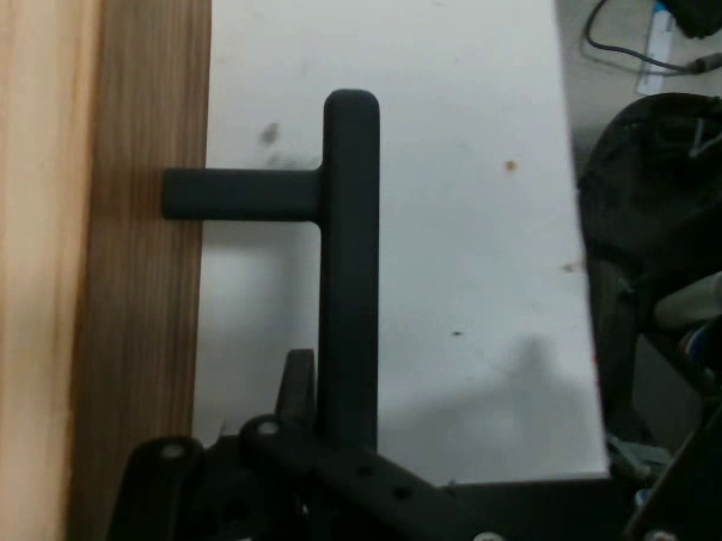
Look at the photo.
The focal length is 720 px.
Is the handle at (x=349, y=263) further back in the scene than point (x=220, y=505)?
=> Yes
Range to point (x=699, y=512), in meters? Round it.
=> 0.10 m
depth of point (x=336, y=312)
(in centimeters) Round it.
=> 16 cm
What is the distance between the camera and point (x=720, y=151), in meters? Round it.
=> 0.69 m
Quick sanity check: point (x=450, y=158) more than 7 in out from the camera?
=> Yes
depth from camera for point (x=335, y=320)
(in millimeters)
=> 155 mm
